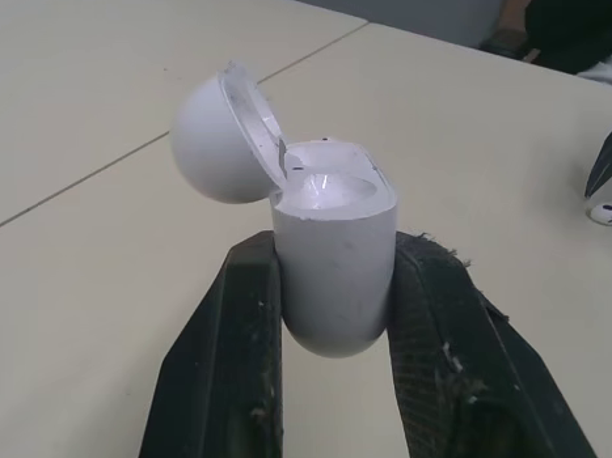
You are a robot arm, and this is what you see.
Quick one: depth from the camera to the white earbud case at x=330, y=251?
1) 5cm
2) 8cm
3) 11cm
2) 8cm
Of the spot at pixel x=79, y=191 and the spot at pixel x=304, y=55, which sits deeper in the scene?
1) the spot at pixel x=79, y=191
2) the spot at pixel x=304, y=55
2) the spot at pixel x=304, y=55
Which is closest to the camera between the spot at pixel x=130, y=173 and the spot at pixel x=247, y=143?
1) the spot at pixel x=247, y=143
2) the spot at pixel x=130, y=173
1) the spot at pixel x=247, y=143
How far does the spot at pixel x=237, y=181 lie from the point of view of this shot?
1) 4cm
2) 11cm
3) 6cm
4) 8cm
4) 8cm
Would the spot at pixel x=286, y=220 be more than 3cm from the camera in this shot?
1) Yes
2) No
1) Yes
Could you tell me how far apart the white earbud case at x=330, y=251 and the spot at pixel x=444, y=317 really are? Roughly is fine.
2cm
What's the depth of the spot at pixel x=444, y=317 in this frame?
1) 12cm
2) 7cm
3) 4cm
2) 7cm
